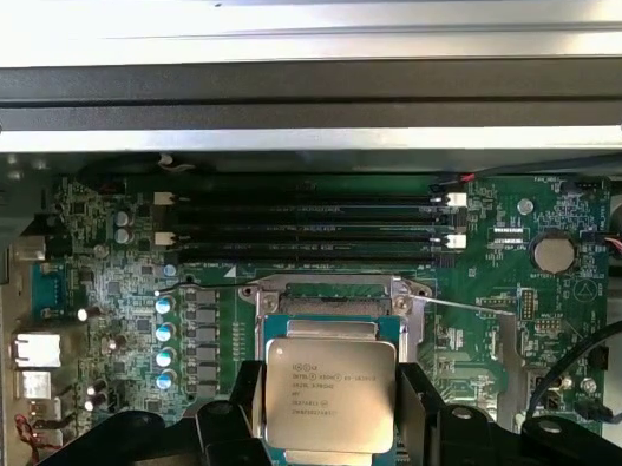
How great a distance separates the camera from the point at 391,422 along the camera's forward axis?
13.8 centimetres

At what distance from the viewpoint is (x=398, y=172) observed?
0.812ft

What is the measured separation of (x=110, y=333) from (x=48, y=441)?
0.07 m

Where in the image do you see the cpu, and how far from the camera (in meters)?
(329, 394), 0.139 meters

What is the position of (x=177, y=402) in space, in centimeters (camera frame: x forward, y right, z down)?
(25.4, -7.5, 9.5)

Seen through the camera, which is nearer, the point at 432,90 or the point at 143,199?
the point at 432,90

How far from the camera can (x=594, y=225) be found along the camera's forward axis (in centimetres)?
24.8

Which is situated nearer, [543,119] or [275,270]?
[543,119]

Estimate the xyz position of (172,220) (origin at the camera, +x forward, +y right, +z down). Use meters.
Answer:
(0.245, -0.074, -0.007)

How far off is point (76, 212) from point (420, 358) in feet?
0.68

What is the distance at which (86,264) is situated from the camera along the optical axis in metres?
0.26

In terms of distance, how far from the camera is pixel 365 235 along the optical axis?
0.25 m

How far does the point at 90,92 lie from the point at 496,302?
0.22 meters

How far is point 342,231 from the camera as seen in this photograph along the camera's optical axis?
24.9 cm

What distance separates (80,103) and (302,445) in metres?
0.11

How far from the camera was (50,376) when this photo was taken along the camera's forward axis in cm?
22.9

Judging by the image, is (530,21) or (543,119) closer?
(543,119)

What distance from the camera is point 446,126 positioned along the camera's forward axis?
0.10 m
